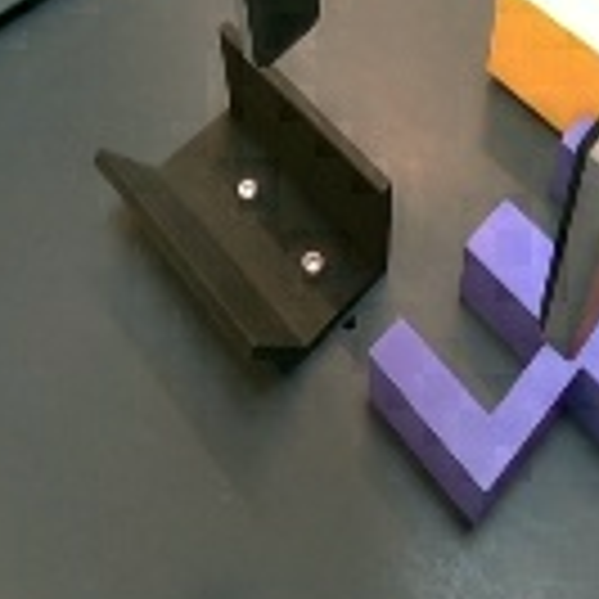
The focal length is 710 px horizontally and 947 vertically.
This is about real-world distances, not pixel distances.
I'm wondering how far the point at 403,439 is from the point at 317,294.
0.069 m
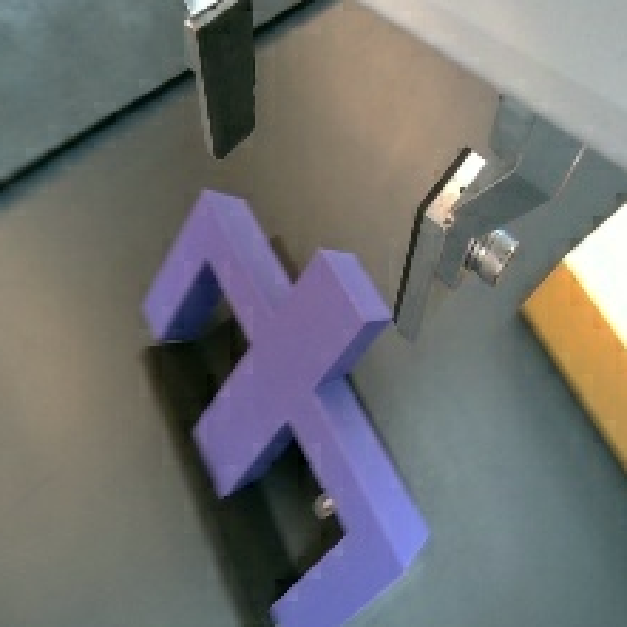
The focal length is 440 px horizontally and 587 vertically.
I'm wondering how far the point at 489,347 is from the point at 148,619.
0.222 m
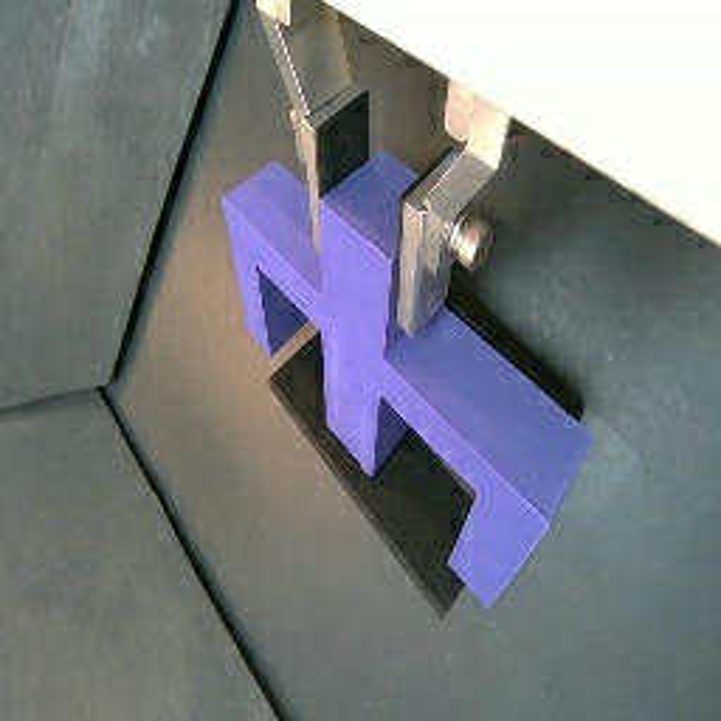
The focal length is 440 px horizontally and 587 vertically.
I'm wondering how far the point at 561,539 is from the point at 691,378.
0.072 m
